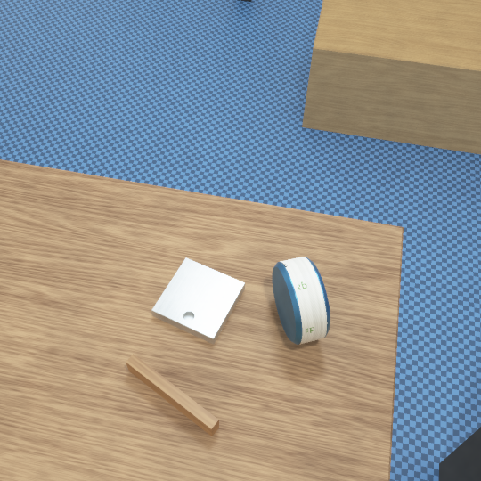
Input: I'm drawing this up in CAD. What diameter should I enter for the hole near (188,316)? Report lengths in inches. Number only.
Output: 0.5
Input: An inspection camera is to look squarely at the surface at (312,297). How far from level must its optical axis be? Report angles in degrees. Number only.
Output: 62
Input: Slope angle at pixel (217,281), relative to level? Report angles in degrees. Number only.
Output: 0
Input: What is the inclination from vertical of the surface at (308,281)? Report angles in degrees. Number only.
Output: 84
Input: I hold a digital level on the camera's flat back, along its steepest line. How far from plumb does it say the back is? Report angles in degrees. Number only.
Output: 55
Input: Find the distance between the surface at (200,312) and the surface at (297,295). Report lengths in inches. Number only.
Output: 4.7
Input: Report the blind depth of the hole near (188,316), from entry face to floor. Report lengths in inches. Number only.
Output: 0.3
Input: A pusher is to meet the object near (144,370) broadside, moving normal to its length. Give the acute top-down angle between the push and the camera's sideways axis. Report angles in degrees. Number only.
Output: 54
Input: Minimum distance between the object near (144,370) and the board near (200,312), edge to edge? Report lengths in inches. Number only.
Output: 2.1
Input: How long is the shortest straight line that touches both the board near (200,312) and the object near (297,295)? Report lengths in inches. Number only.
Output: 1.3
